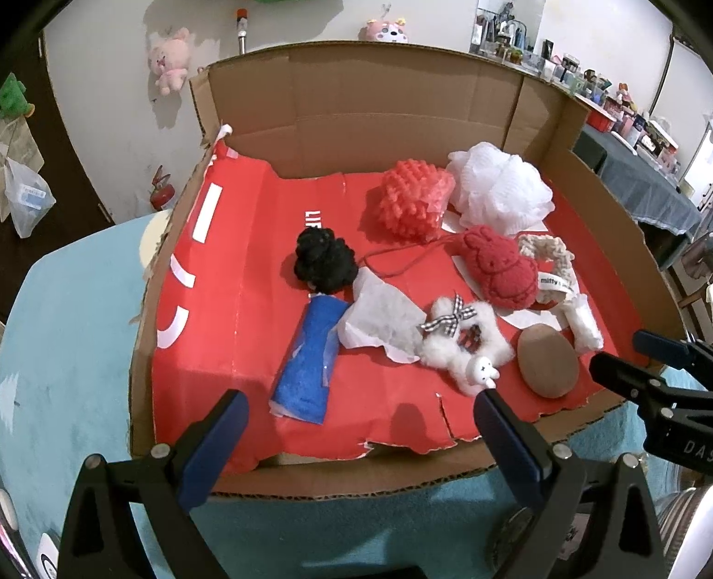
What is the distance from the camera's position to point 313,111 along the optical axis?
209mm

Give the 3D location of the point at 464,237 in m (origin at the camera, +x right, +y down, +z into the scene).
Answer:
(0.080, -0.039, 0.197)

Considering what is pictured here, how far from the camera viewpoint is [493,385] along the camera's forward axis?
14.0 centimetres

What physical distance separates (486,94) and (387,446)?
297 millimetres

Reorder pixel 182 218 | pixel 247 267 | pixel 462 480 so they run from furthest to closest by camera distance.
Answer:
1. pixel 247 267
2. pixel 182 218
3. pixel 462 480

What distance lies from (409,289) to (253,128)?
0.19 m

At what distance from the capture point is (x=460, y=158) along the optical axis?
21.1 centimetres

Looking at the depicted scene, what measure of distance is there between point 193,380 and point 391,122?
9.96 inches

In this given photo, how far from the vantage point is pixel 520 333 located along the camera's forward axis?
17.4 centimetres

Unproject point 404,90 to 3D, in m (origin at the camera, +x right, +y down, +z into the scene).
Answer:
(0.040, -0.174, 0.199)

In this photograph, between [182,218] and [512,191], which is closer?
[182,218]

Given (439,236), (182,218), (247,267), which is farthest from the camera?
(439,236)

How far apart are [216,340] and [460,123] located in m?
0.27

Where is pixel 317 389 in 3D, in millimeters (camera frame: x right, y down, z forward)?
(-20, 51, 139)

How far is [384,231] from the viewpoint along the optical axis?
22.0 centimetres

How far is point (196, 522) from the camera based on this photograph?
0.10 meters

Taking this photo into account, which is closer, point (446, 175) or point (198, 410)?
point (198, 410)

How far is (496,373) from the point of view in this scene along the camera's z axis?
5.56 inches

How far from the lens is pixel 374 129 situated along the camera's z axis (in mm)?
230

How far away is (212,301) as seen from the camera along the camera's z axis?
0.506ft

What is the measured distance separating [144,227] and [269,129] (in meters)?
0.17

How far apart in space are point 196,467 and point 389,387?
11.2 centimetres

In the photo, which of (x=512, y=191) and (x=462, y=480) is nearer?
(x=462, y=480)
